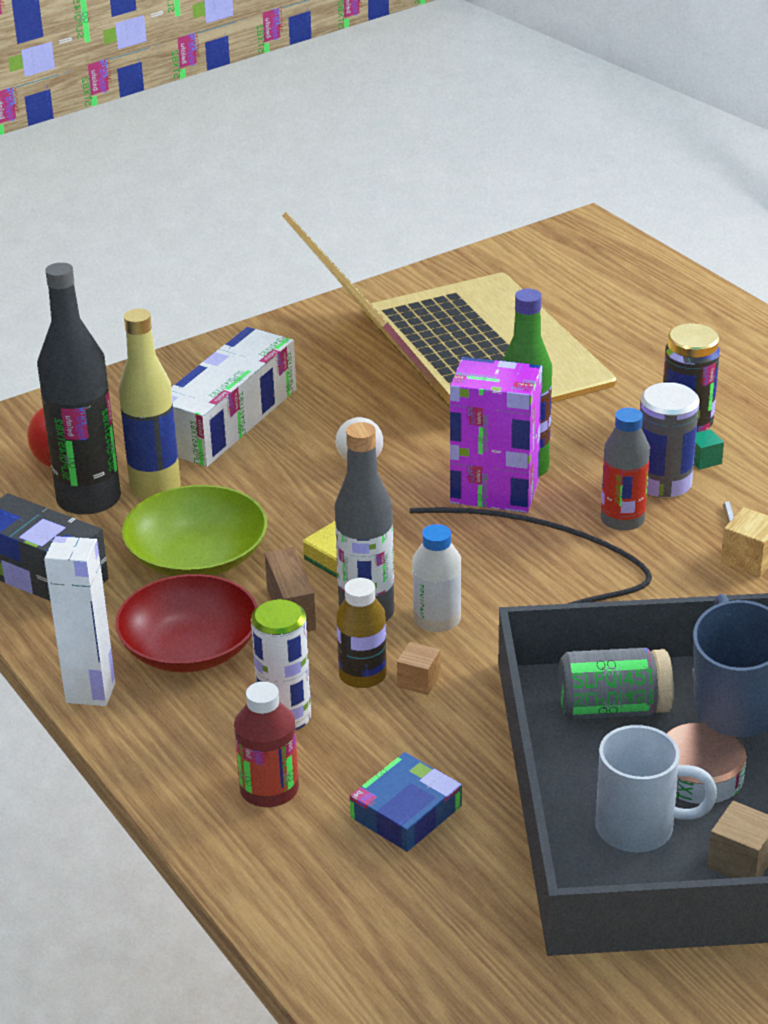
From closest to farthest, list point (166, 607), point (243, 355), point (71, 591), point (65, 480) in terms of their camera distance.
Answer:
point (71, 591) < point (166, 607) < point (65, 480) < point (243, 355)

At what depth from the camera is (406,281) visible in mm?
2723

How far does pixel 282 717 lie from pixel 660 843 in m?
0.369

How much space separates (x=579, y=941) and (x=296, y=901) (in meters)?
0.259

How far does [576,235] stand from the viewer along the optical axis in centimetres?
282.5

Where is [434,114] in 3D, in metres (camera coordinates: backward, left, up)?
(-5.074, -0.130, 1.026)

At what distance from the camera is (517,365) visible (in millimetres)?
2224

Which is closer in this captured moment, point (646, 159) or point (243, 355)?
point (243, 355)

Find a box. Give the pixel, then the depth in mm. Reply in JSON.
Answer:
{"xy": [405, 801], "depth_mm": 1837}

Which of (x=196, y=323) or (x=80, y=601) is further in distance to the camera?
(x=196, y=323)

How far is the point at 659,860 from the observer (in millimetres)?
1805

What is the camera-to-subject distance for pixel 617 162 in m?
4.819

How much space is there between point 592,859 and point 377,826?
0.202 metres

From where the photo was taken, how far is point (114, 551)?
222.0cm

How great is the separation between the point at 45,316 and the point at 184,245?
1.380 ft

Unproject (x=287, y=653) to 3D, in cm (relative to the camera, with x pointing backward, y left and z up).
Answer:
(-190.0, 9.3, -13.7)

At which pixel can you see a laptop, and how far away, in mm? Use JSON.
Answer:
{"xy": [468, 330], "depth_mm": 2584}

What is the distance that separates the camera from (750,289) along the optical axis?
4285mm

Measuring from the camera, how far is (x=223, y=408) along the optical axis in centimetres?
235.0
